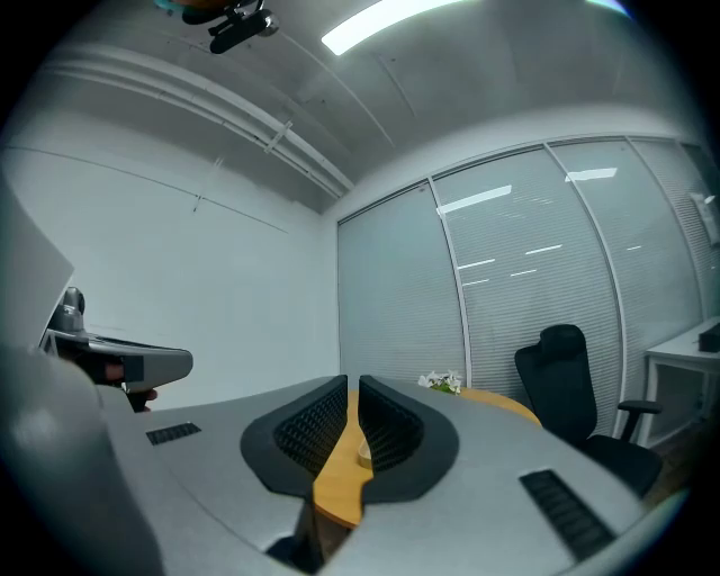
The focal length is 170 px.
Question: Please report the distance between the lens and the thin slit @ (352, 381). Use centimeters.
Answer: 133.5 cm

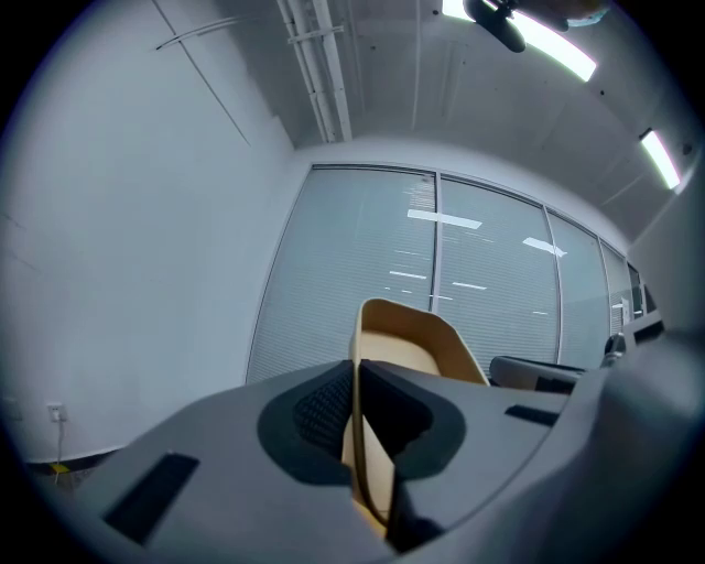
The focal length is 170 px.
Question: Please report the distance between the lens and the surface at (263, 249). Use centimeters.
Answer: 101.6 cm

